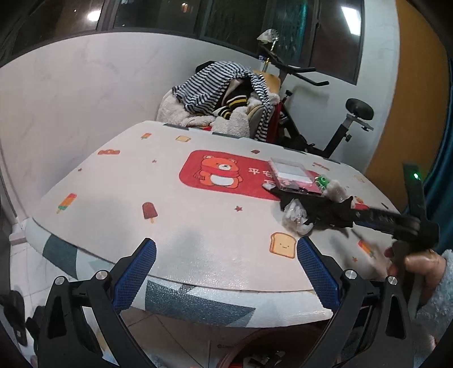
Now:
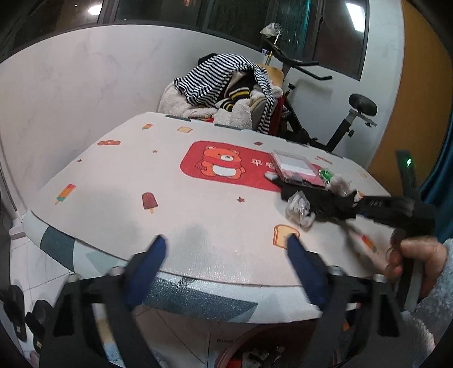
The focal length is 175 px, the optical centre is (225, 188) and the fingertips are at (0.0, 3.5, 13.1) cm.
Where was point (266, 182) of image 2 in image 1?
[264, 191]
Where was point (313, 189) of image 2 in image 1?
[309, 196]
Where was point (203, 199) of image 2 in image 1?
[202, 209]
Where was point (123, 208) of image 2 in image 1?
[124, 218]
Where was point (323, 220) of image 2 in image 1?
[321, 228]
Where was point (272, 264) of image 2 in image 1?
[269, 271]
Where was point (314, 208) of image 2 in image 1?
[311, 216]
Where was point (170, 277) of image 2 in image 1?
[171, 284]
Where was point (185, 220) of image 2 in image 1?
[183, 229]
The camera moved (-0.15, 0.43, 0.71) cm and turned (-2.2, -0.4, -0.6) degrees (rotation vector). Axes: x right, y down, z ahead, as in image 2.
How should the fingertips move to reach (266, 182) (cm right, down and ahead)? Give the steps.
Same point in image 1: (264, 191)
Lens distortion: small
Corrected for the turn = (264, 191) rotated by (2.2, 0.4, 0.6) degrees = (265, 185)
Disparity in y = 185 - 182 = 3 px, too small to triangulate
Estimated depth ~ 33.0 cm
Right of the camera ~ 7.9 cm
Down from the camera ~ -1.1 cm
Offset = (right, down, depth) - fingertips = (7.9, -1.1, 33.0) - (0.0, 3.5, 13.1) = (7.9, -4.6, 19.9) cm
Between the fingers? no
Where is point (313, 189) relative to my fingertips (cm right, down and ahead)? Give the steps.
Same point in image 1: (309, 196)
Lens distortion: small
Corrected for the turn = (309, 196) rotated by (2.2, 0.4, 0.6) degrees = (310, 190)
Disparity in x = 310 - 313 = -3 px, too small to triangulate
Estimated depth ~ 29.4 cm
Right of the camera ~ 16.3 cm
Down from the camera ~ 0.3 cm
Offset = (right, down, depth) - fingertips = (16.3, 0.3, 29.4) - (0.0, 3.5, 13.1) = (16.3, -3.2, 16.3) cm
Between the fingers? no
